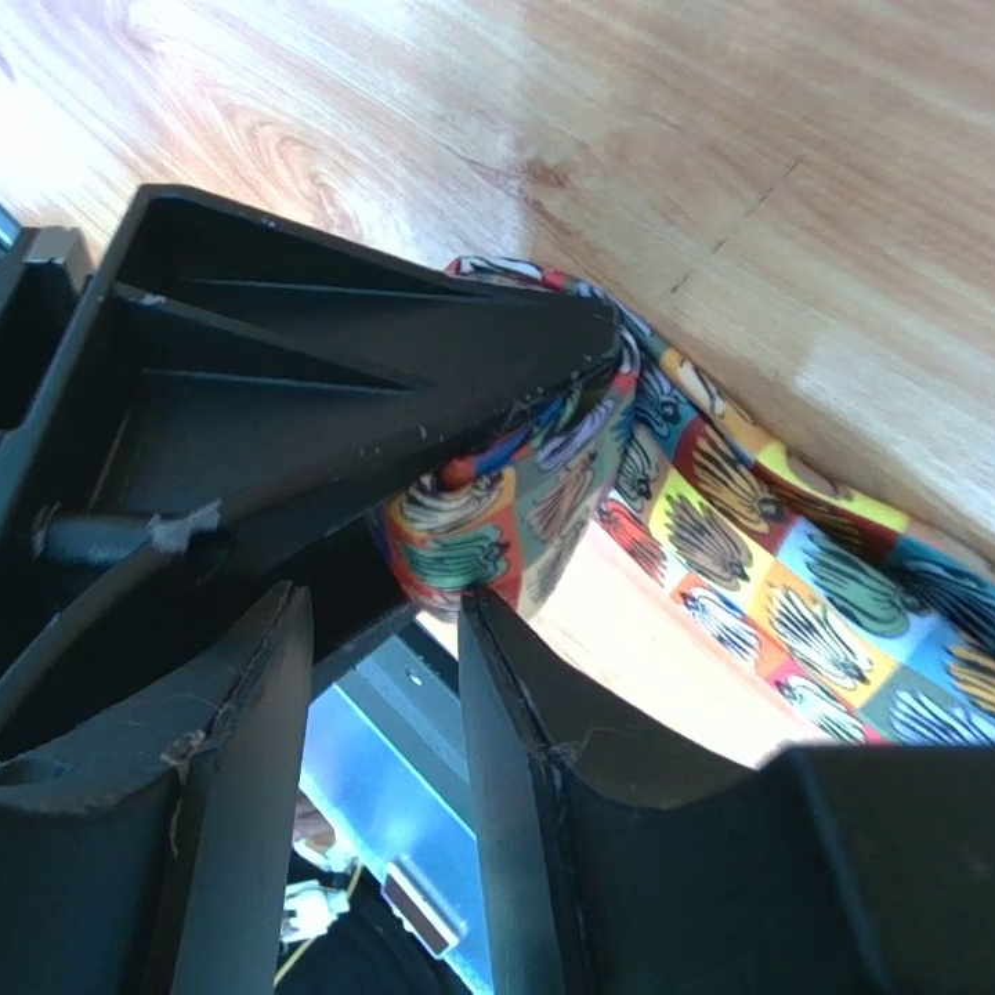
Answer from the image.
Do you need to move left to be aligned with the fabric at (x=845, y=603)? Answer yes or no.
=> no
